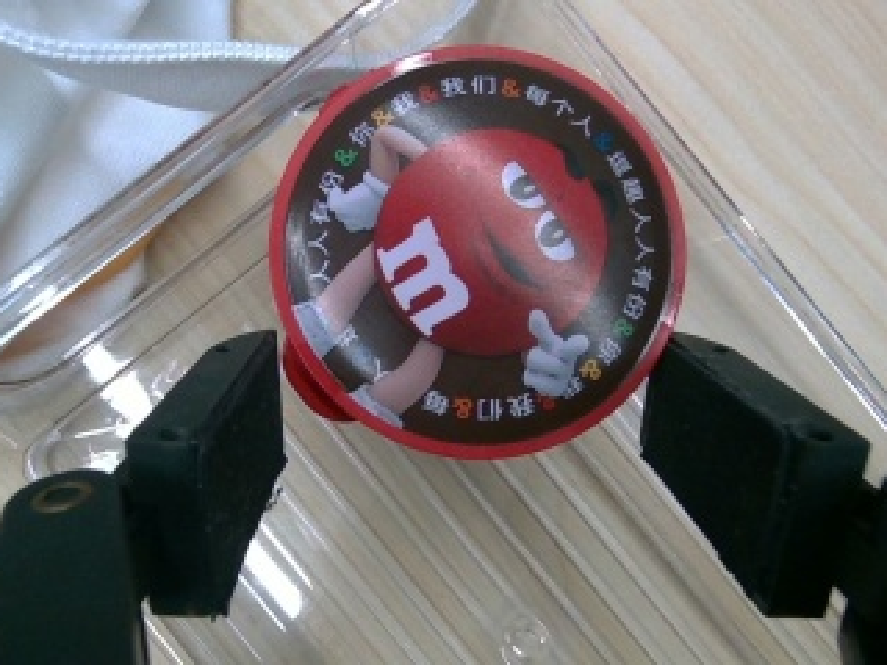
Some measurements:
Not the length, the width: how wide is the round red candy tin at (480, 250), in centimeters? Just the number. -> 5.3
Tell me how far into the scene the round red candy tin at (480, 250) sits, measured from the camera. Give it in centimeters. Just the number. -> 7.6
